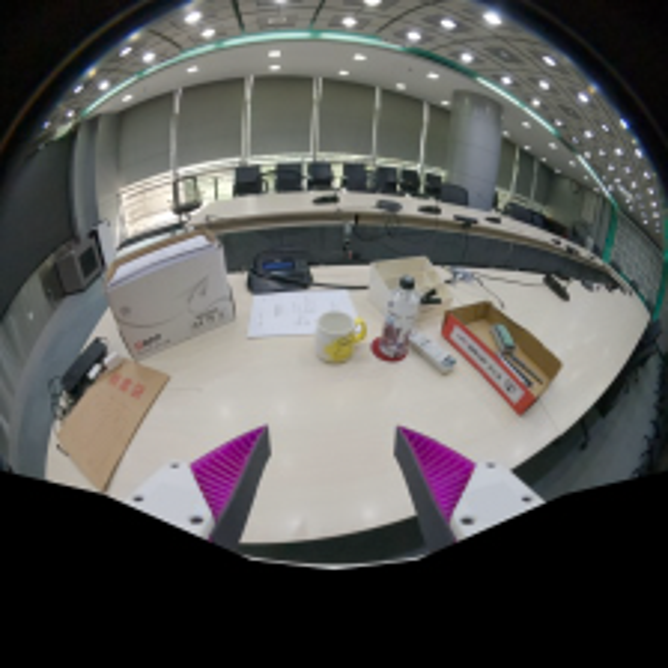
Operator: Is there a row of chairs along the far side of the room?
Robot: Yes, there is.
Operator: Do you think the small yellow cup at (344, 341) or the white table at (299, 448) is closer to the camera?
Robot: The white table
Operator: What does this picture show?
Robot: A fisheye view of a conference room, with a two-fingered gripper in front of a pale table holding a mug, a bottle, boxes, papers and a brown envelope.
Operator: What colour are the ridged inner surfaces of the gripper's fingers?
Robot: They are bright purple-magenta.
